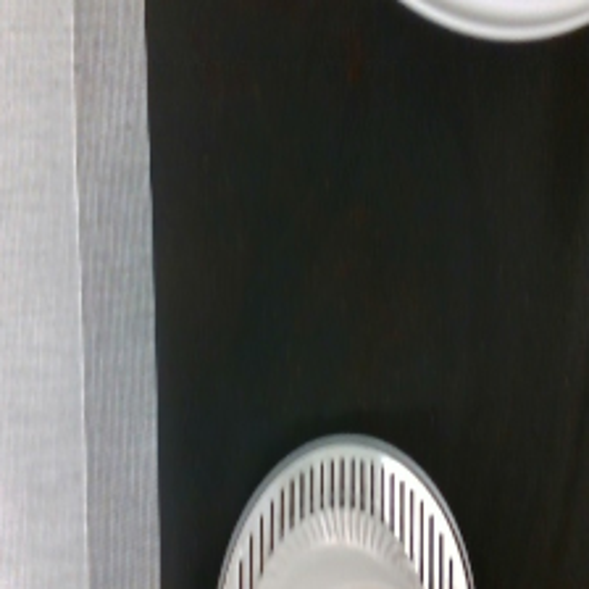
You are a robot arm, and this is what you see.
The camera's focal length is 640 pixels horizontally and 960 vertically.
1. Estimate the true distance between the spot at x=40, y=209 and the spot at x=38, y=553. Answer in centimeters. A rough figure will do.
13
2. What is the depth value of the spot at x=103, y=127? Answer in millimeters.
382
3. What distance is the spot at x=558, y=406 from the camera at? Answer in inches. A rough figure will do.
16
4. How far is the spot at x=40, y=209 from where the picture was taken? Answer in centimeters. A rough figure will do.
38
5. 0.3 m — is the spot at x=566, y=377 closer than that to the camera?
no
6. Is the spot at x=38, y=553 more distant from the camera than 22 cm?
yes
